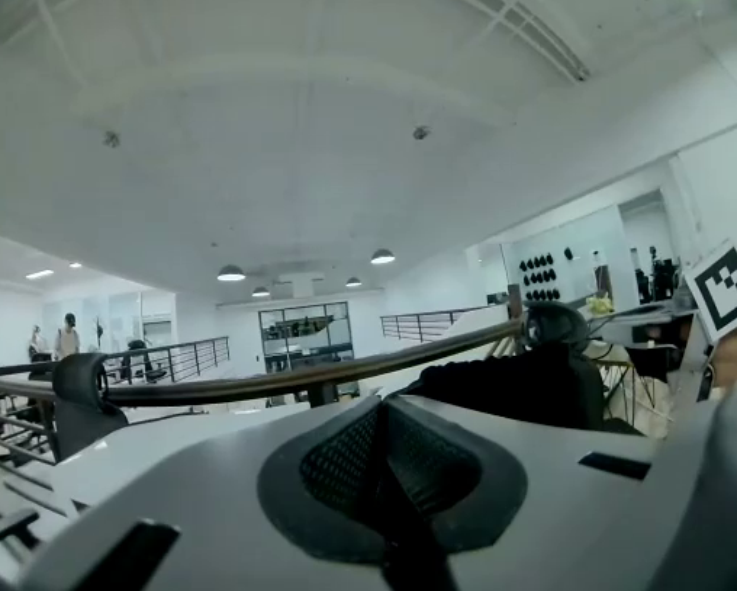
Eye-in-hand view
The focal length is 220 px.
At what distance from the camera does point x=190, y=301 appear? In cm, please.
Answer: Around 486.8 centimetres.
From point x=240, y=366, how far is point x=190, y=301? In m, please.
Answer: Roughly 2.600 metres in a straight line.
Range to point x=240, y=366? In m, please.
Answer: It's roughly 6.301 metres from the lens.
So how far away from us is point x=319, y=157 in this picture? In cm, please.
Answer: It's 276.1 centimetres away.
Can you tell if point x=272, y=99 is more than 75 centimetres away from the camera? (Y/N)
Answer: Y
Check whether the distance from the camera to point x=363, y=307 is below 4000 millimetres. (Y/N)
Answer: N
